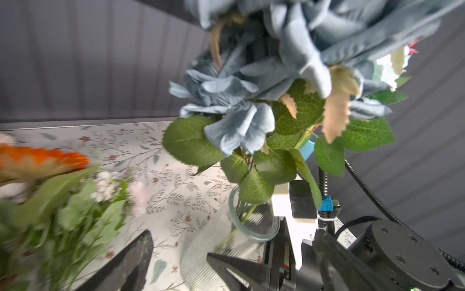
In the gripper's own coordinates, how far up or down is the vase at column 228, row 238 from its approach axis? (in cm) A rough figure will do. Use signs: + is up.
-10
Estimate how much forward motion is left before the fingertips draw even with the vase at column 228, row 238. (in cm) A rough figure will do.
7
